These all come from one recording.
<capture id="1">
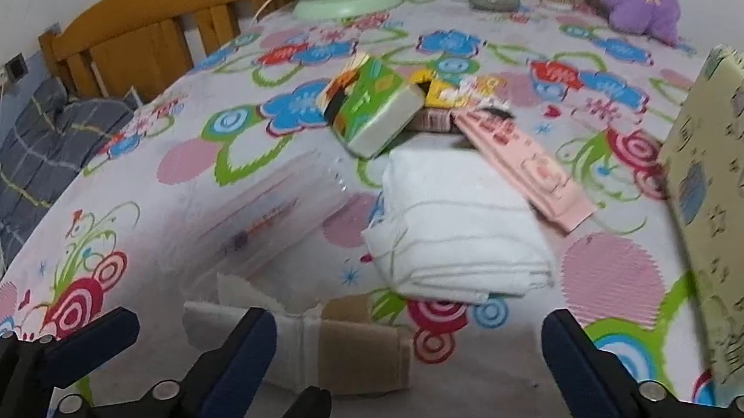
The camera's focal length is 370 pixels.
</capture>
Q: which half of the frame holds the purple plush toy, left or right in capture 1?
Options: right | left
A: right
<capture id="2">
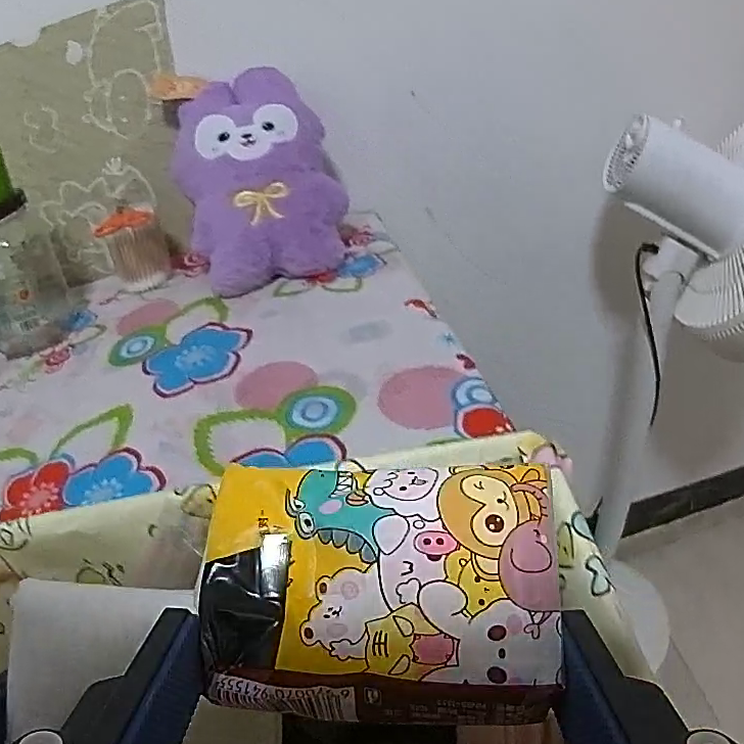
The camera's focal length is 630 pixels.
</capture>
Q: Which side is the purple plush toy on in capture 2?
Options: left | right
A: left
